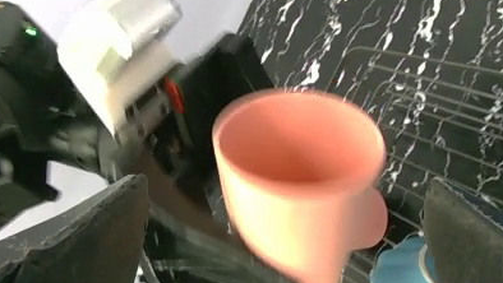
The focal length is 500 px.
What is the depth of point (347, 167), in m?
0.29
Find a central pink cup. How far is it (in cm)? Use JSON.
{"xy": [299, 154], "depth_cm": 31.2}
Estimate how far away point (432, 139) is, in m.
0.59
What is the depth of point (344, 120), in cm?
29.0
